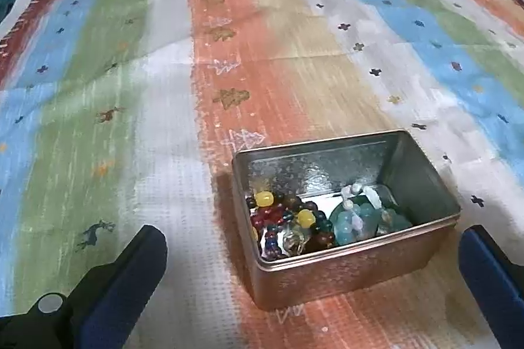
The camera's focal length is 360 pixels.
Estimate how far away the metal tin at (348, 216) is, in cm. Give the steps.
Actual size ≈ 11.2 cm
Edge pixels: (335, 139), (361, 287)
Apparent size = √((361 − 335)² + (287 − 139)²) = 150 px
Distance from the camera = focal length × actual size ÷ apparent size = 360 × 11.2 ÷ 150 = 26.9 cm
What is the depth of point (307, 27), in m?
0.53
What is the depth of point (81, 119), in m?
0.34
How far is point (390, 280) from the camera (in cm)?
25.3
